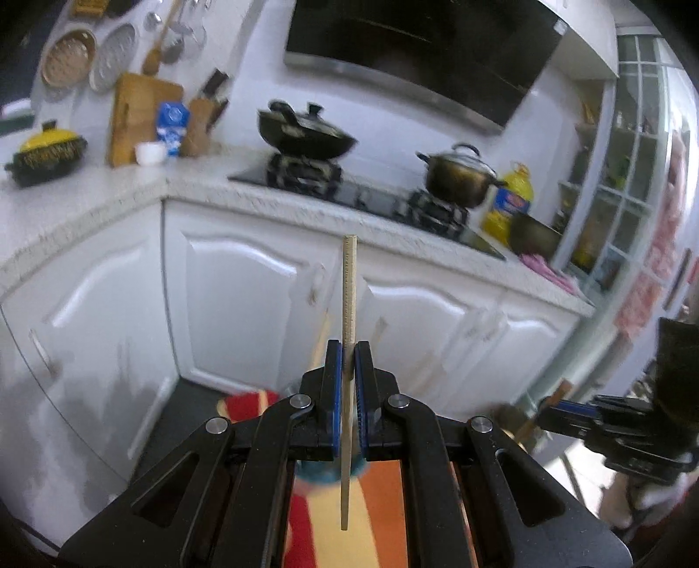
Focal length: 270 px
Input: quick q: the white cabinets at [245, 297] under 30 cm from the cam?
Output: no
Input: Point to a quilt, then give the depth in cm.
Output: I can't answer that: there isn't a quilt in the photo.
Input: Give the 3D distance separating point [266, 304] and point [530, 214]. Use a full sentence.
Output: The Euclidean distance from point [266, 304] to point [530, 214] measures 125.7 cm.
